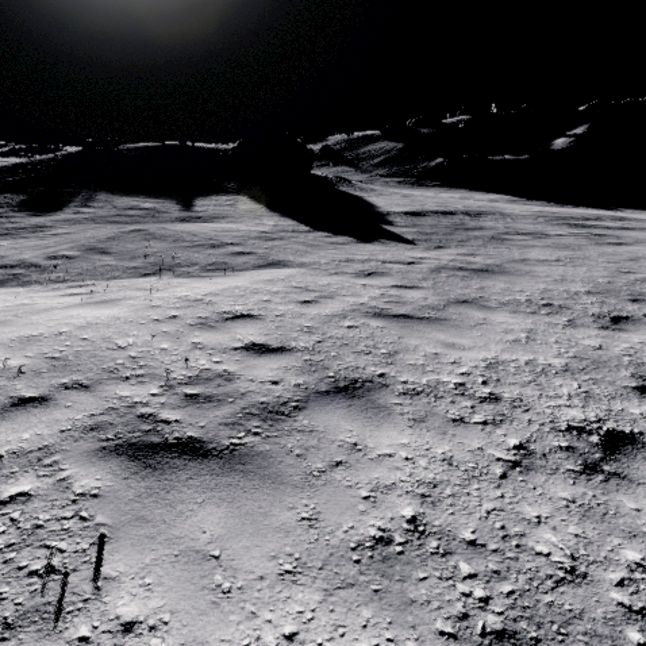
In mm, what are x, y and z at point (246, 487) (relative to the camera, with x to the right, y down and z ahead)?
(-511, 1061, 2884)

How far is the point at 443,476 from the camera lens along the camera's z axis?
321 centimetres

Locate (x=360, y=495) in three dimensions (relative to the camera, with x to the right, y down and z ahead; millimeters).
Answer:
(226, 1105, 2942)

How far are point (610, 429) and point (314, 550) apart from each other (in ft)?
9.64

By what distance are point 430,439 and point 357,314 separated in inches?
118

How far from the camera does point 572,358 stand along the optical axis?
18.1 feet

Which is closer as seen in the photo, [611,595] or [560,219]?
[611,595]

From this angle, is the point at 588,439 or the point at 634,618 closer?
the point at 634,618

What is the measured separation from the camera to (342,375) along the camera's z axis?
4531 millimetres

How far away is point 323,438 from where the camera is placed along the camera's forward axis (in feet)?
11.4

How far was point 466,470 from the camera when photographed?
329 cm

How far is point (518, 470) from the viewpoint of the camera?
3349mm

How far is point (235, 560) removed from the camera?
2.37m

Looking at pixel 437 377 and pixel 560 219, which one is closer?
pixel 437 377

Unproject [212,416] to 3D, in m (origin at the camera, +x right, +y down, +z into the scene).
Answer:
(-0.92, 0.76, 3.56)

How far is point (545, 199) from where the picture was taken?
49.5 m

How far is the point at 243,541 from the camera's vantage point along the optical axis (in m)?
2.49

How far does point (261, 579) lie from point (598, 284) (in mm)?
9141

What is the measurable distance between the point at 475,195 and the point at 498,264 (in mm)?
44124

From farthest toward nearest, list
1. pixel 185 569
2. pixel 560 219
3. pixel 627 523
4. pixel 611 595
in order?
pixel 560 219
pixel 627 523
pixel 611 595
pixel 185 569

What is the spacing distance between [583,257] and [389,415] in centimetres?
1004

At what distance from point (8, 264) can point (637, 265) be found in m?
14.7

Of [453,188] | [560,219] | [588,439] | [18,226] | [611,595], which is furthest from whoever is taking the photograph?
[453,188]
